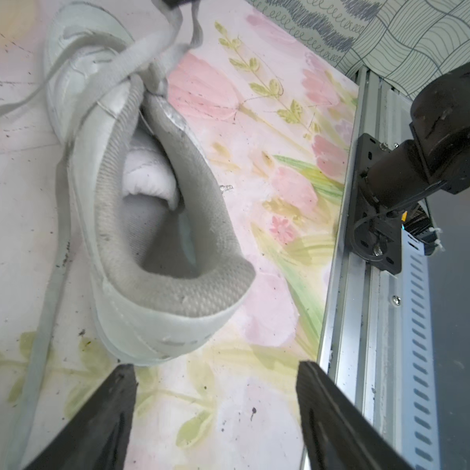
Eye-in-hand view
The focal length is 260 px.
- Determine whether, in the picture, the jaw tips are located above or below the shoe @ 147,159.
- below
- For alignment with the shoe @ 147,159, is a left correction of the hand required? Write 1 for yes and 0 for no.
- 1
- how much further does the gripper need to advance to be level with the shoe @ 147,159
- 9 centimetres
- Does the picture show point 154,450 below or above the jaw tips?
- below
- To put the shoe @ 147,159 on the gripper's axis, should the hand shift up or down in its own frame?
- up
